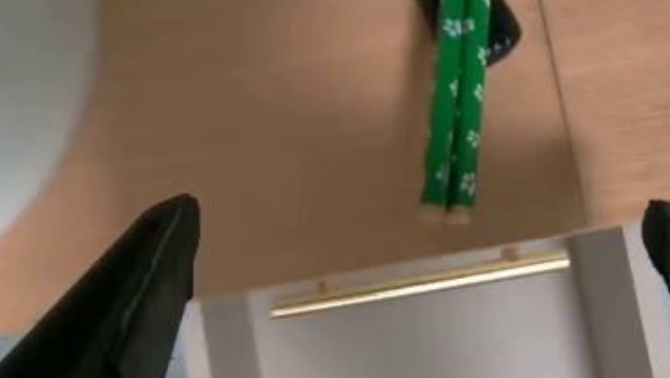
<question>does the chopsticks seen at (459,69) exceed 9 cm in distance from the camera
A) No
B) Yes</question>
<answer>B) Yes</answer>
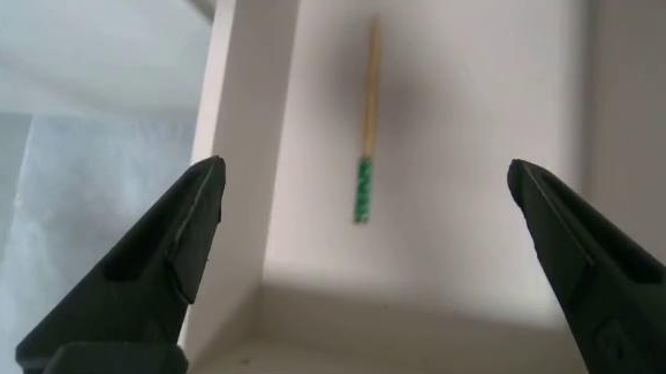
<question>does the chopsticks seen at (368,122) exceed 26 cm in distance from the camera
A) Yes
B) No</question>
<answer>A) Yes</answer>
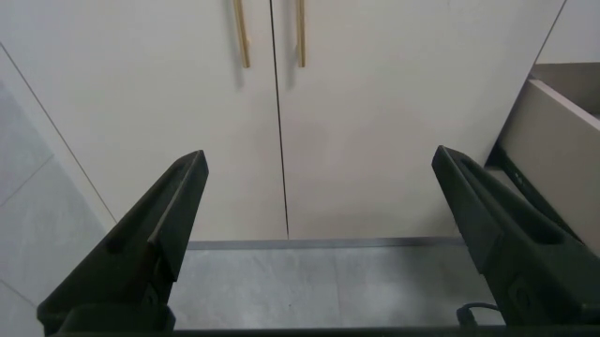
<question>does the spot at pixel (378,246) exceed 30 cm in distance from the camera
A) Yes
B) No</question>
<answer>A) Yes</answer>
